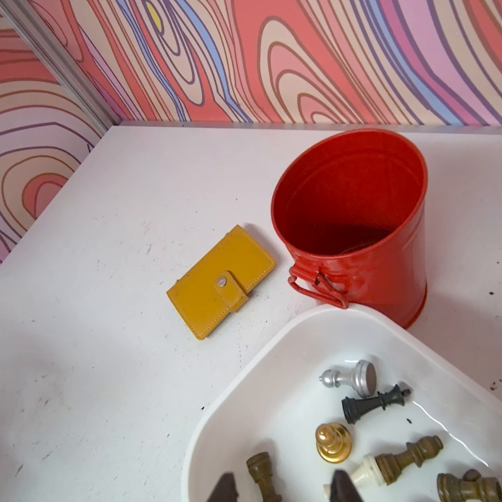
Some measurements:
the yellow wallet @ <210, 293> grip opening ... 10.6 cm
